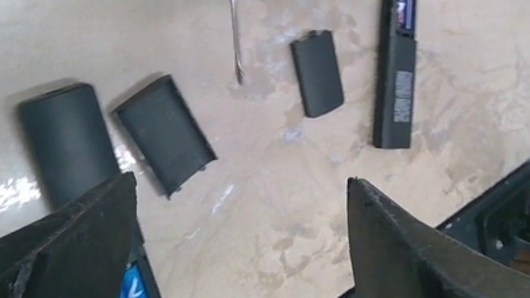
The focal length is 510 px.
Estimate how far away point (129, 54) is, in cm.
27.9
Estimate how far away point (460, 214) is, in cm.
50.0
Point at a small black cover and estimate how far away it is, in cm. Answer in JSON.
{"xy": [156, 119], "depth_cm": 28.4}
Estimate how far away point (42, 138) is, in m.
0.241
